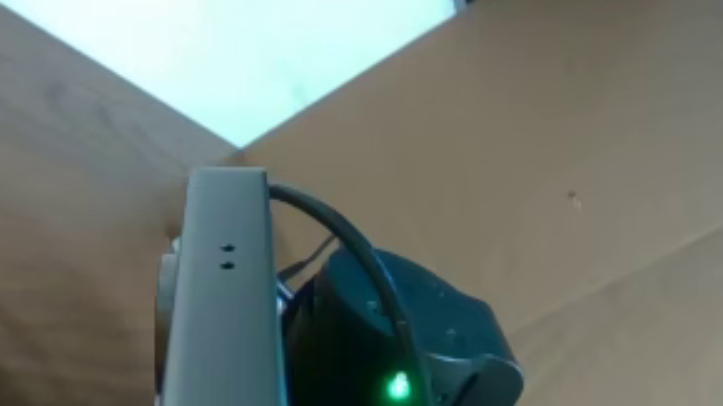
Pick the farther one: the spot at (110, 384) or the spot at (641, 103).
spot at (641, 103)
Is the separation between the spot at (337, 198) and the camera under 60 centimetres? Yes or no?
No.
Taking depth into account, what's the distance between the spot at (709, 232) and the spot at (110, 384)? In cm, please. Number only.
71.7
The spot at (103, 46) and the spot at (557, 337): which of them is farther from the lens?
spot at (557, 337)
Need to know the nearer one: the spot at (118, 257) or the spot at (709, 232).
spot at (118, 257)
